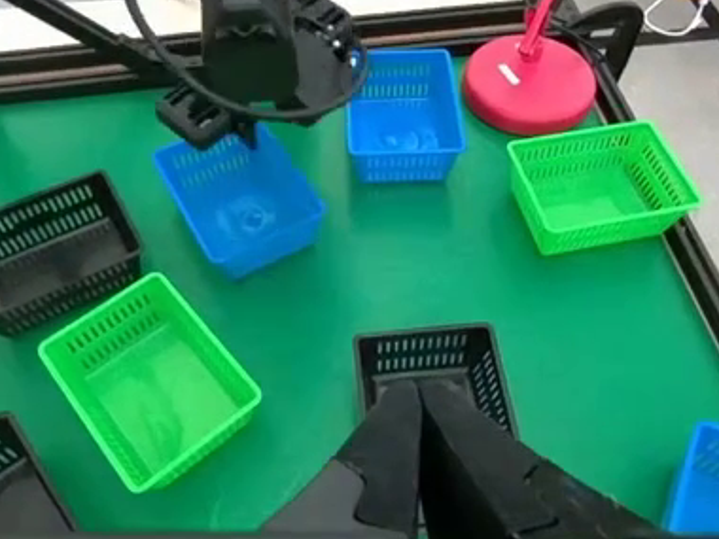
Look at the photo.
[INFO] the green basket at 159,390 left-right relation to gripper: left
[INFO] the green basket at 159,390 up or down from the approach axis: down
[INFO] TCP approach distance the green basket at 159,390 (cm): 35.9
